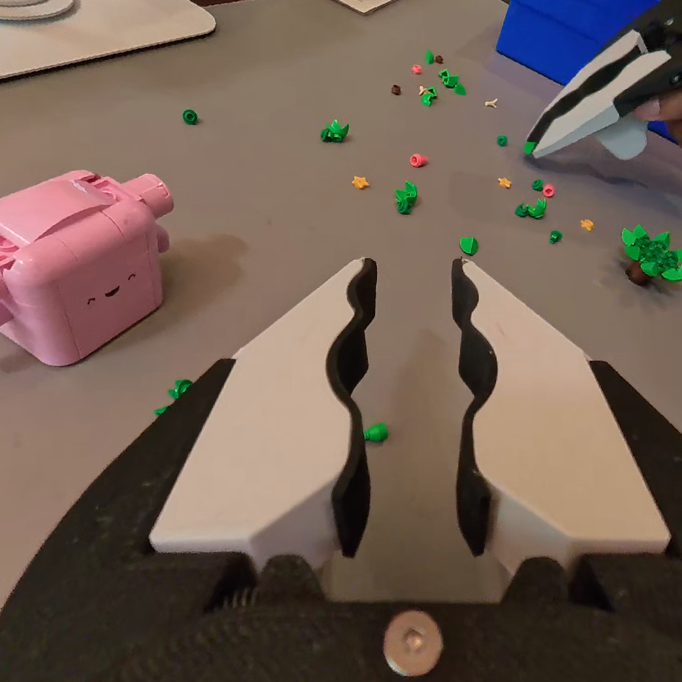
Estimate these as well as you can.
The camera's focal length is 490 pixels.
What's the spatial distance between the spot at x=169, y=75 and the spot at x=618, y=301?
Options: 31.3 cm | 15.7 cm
31.3 cm

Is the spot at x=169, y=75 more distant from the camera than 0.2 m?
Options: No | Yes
Yes

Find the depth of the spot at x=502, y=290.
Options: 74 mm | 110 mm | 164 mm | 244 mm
110 mm

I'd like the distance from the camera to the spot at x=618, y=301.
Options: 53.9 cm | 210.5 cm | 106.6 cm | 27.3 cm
27.3 cm

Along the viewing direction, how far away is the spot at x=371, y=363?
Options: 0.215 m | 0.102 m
0.215 m

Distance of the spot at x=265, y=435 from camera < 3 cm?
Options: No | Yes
No

